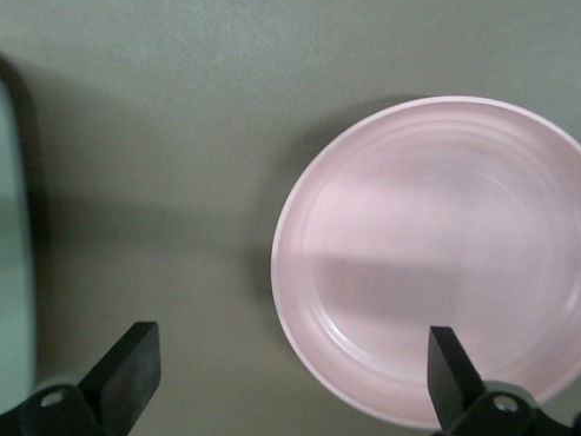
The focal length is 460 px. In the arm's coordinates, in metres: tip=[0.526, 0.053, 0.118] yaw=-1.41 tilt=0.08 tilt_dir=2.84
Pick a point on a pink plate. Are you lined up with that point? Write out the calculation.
Pink plate: pixel (454, 211)
Where the gripper would land: (312, 251)
Gap right in the picture ≈ 0.086 m
Gap up in the picture ≈ 0.024 m
Picture right, in the arm's axes = (cos(yaw), sin(yaw)) = (cos(-1.41), sin(-1.41)) = (0.160, -0.987)
Picture up, in the arm's axes = (-sin(yaw), cos(yaw)) = (0.987, 0.160)
Move = gap right · picture right + gap up · picture up = 0.086 · (0.160, -0.987) + 0.024 · (0.987, 0.160) = (0.037, -0.081) m
Target = tip + move = (0.526, 0.053) + (0.037, -0.081) = (0.563, -0.028) m
Distance to move = √(0.037² + (-0.081)²) = 0.089 m
Lined up (within 0.02 m)? 0.089 ≥ 0.02, so no
